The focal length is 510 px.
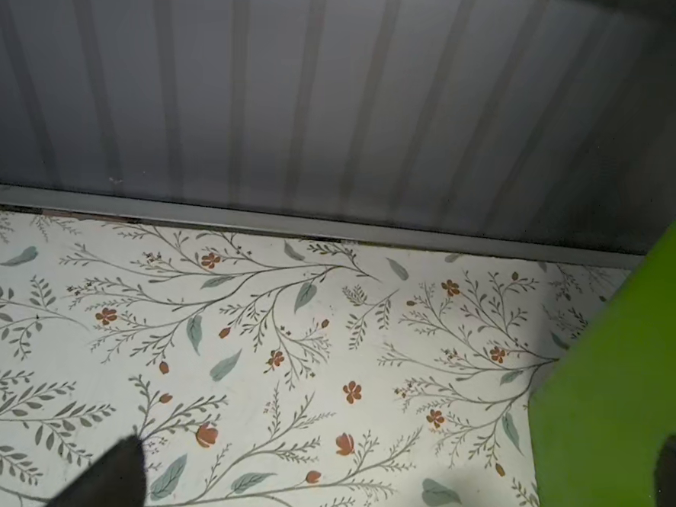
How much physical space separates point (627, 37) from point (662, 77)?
2.43 inches

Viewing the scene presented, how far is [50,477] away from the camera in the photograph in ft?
1.306

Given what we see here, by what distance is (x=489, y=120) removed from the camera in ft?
1.513

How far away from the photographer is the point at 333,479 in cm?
42.1

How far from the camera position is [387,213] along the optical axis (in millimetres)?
574

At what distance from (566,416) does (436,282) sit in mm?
176

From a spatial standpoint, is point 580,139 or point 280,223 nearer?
point 580,139

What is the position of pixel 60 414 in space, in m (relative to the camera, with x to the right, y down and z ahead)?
(-0.197, 0.104, 0.419)

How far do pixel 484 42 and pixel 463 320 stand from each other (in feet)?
0.824

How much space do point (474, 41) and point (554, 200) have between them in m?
0.229

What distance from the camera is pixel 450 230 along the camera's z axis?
1.955ft

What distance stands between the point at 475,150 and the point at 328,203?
16.8 cm

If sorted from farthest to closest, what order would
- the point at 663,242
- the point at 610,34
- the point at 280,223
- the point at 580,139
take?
1. the point at 280,223
2. the point at 580,139
3. the point at 610,34
4. the point at 663,242

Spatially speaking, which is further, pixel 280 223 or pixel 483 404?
pixel 280 223

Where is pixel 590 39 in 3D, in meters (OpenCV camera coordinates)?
(0.211, -0.166, 0.387)

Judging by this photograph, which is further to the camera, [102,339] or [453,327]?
[453,327]

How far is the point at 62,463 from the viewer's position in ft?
1.323

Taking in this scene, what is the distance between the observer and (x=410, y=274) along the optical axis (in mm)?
530

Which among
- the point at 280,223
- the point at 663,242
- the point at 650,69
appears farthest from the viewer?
the point at 280,223

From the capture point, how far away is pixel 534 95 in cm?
43.5

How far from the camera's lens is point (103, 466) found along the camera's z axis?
96 millimetres

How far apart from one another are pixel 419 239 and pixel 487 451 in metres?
0.213

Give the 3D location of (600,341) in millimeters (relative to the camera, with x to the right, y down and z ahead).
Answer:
(190, 58, 359)
